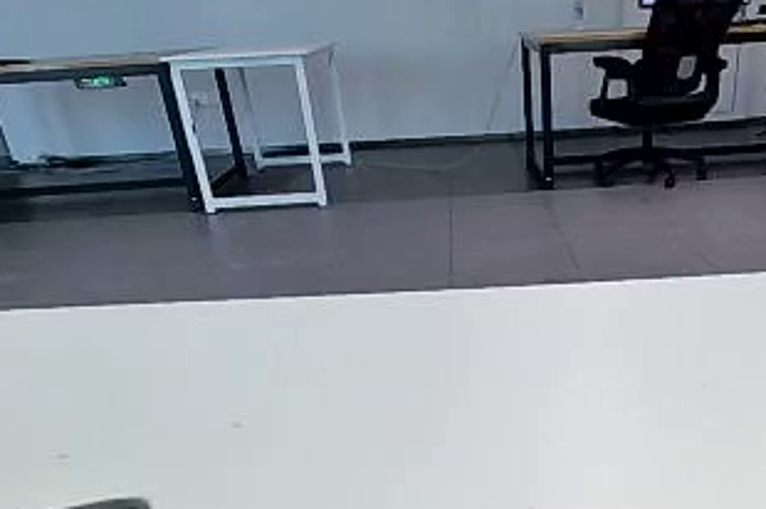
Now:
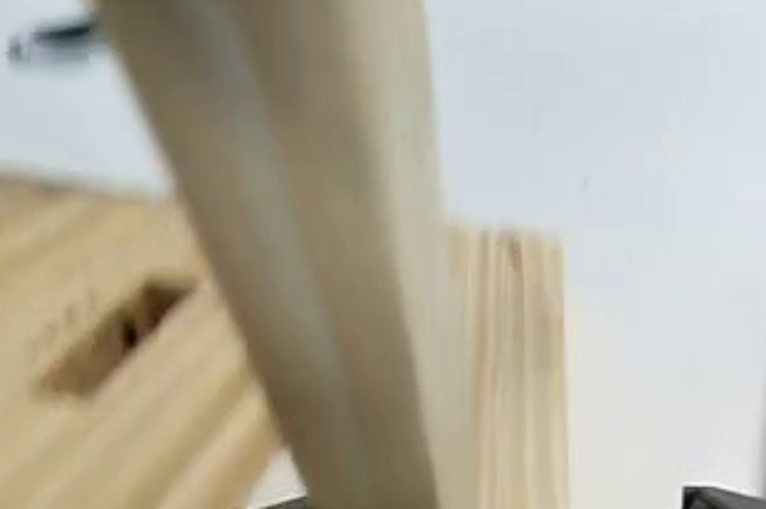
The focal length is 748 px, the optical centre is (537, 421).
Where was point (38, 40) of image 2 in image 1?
out of view
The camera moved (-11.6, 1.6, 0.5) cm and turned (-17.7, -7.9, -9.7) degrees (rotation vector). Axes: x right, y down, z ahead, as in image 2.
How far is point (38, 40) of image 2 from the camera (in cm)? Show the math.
In image 1: out of view, so can't triangulate
Depth by eye ≈ 31.9 cm
